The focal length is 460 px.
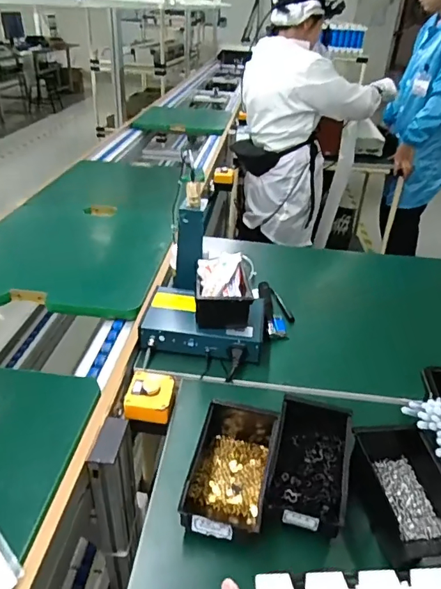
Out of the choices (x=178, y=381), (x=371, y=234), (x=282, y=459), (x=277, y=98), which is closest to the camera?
(x=282, y=459)

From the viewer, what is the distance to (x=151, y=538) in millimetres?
575

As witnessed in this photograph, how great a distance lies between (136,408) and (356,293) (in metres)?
0.79

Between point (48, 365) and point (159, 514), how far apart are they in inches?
37.54

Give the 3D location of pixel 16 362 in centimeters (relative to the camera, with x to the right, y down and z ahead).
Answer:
(-56.2, 18.6, 126.8)

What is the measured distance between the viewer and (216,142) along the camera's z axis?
2.06 metres

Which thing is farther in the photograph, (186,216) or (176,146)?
(176,146)

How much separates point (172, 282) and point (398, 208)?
144.2cm

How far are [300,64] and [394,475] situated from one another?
1.28m

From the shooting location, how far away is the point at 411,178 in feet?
6.70

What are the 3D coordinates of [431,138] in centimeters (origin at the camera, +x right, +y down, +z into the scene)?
(87.6, -64.6, 191.1)

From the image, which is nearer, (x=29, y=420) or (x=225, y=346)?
(x=29, y=420)

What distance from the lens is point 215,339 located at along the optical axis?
2.760 ft

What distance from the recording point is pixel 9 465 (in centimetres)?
62.3

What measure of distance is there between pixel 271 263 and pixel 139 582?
92.6cm

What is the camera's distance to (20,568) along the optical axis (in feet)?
1.65

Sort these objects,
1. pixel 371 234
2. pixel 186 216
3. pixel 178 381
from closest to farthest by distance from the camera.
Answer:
pixel 178 381, pixel 186 216, pixel 371 234

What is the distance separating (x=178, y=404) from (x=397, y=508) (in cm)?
36.6

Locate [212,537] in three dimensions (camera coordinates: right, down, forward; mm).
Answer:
(-10, 305, 579)

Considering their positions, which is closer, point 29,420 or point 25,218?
point 29,420

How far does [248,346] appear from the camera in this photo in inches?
32.77

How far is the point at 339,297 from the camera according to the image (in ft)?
4.29

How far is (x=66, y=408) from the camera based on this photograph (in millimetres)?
718
